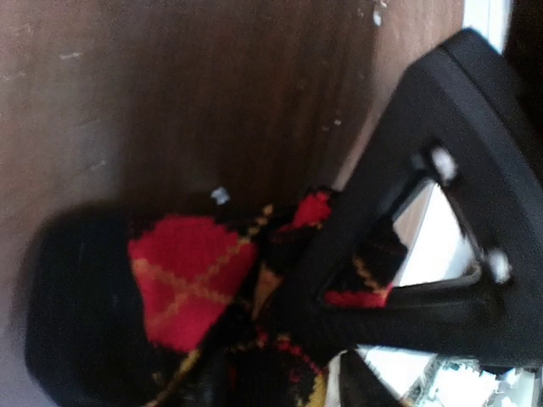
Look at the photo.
How far into the scene is the black sock at 191,271, counting from the camera? Measure in mm. Answer in JSON. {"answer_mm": 69}
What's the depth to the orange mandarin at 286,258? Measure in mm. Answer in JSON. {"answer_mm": null}
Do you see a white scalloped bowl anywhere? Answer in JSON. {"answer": false}
